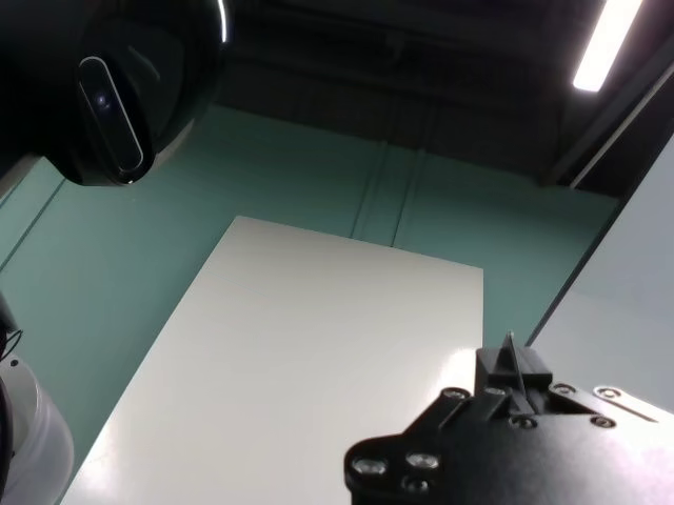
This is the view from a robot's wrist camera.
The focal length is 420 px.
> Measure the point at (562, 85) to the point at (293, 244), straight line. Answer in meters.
1.38 metres
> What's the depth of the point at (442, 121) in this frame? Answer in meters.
1.84 metres
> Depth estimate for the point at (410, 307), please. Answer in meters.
1.22 metres
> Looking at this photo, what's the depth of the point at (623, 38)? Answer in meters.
1.21 metres
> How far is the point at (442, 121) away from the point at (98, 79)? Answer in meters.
1.78 metres
